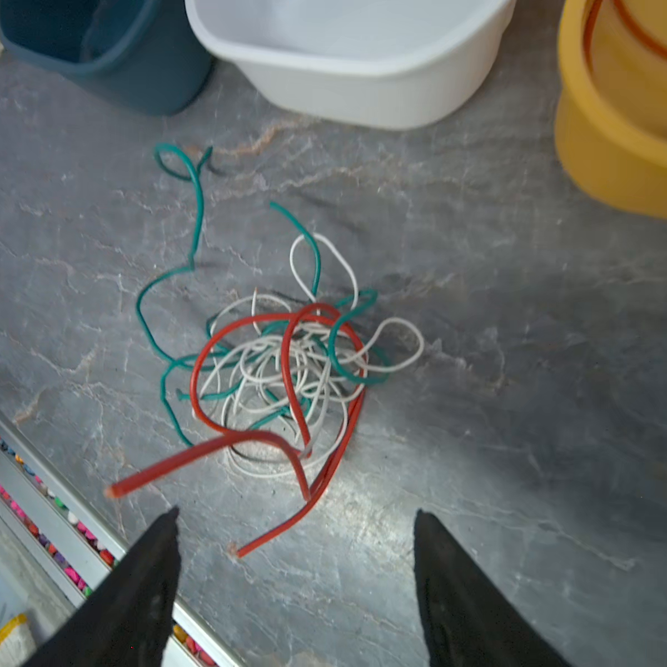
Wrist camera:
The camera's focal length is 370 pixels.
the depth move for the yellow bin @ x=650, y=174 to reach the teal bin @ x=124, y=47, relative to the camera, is farther
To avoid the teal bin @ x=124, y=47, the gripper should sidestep right.
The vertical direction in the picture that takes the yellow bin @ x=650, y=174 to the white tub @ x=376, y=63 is up.
